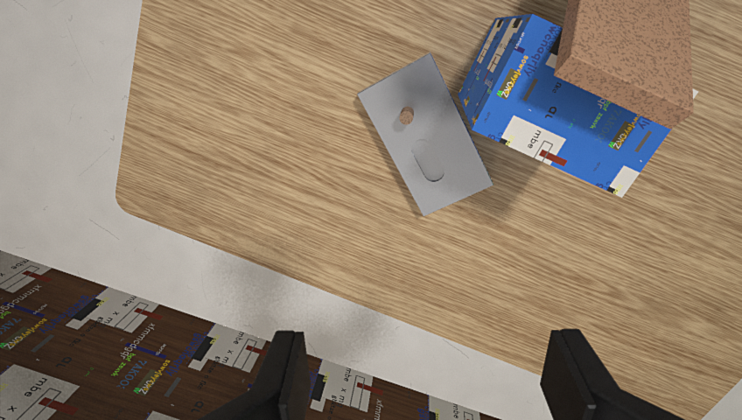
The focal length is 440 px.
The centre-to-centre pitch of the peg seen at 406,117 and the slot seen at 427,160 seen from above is 0.041 m.
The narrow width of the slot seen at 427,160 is 0.017 m.
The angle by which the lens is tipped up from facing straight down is 24°.
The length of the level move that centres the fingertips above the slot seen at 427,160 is 0.014 m.
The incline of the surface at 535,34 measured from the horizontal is 0°.
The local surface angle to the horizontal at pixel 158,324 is 90°.
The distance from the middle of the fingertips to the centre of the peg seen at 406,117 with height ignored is 0.029 m.
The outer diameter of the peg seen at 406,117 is 0.010 m.
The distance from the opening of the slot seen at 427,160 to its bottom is 0.003 m.
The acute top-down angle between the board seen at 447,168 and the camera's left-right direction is 61°.
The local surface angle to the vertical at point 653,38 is 37°.
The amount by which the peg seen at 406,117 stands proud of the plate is 0.020 m.
